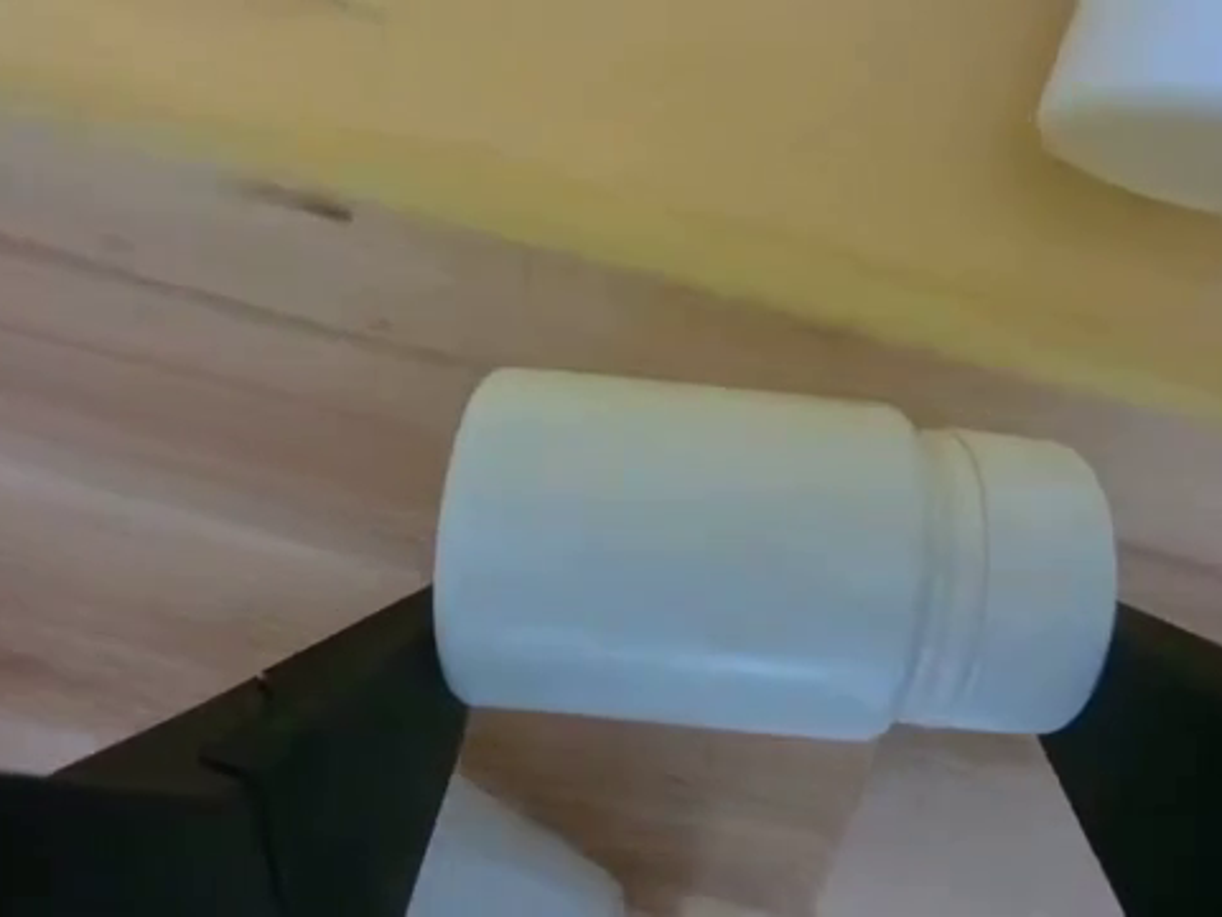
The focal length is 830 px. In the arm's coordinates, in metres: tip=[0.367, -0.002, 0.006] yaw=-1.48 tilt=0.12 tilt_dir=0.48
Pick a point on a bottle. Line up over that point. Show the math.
Bottle: at (752, 561)
Spot straight below the gripper: (748, 603)
Gap right in the image ≈ -0.001 m
Gap up in the image ≈ 0.015 m
Image right, in the arm's axes = (cos(yaw), sin(yaw)) = (cos(-1.48), sin(-1.48)) = (0.091, -0.996)
Image up, in the arm's axes = (-sin(yaw), cos(yaw)) = (0.996, 0.091)
Move = gap right × image right + gap up × image up = -0.001 × (0.091, -0.996) + 0.015 × (0.996, 0.091) = (0.015, 0.002) m
Target = tip + move = (0.367, -0.002) + (0.015, 0.002) = (0.382, 0.000) m
Distance to move = √(0.015² + 0.002²) = 0.015 m
Lined up before moving (within 0.02 m)? 0.015 < 0.02, so yes
